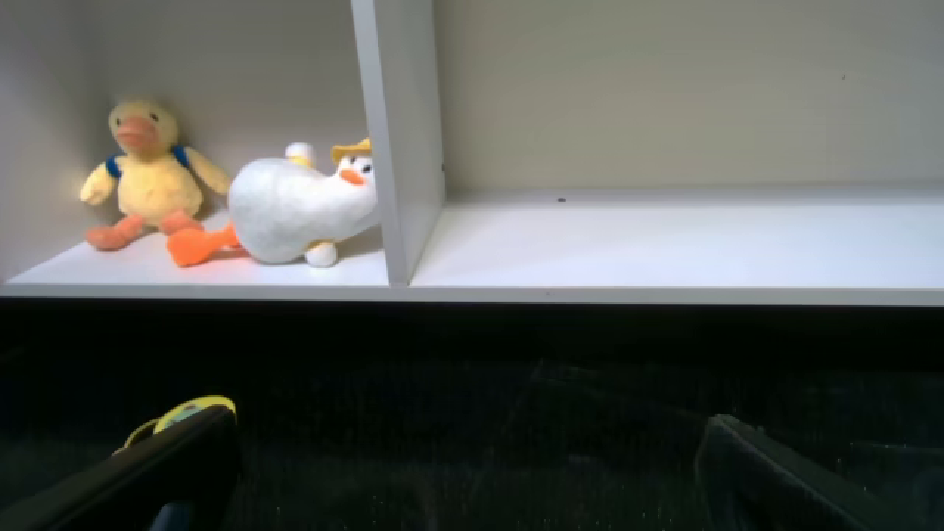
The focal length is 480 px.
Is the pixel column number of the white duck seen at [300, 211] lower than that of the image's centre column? yes
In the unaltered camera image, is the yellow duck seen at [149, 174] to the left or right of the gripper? left
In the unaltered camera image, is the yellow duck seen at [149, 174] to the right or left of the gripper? left
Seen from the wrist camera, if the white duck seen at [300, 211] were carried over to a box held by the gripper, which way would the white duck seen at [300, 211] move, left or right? right
